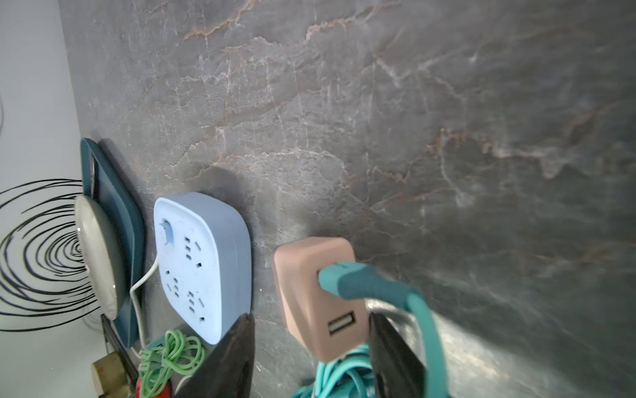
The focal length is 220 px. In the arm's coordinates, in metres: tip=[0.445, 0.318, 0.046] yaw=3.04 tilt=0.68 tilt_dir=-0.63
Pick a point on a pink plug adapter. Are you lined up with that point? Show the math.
Pink plug adapter: at (317, 293)
Spot straight below the gripper: (312, 325)
Error right in the image ≈ 0.002 m
Error up in the image ≈ 0.013 m
Image right, in the arm's axes = (cos(yaw), sin(yaw)) = (cos(3.04), sin(3.04)) = (-0.995, 0.101)
Image up, in the arm's axes = (-sin(yaw), cos(yaw)) = (-0.101, -0.995)
Move = error right × image right + error up × image up = 0.002 × (-0.995, 0.101) + 0.013 × (-0.101, -0.995) = (-0.003, -0.013) m
Target = tip + move = (0.445, 0.318) + (-0.003, -0.013) = (0.442, 0.305) m
Distance to move = √((-0.003)² + (-0.013)²) = 0.013 m
Lined up (within 0.02 m)? 0.013 < 0.02, so yes
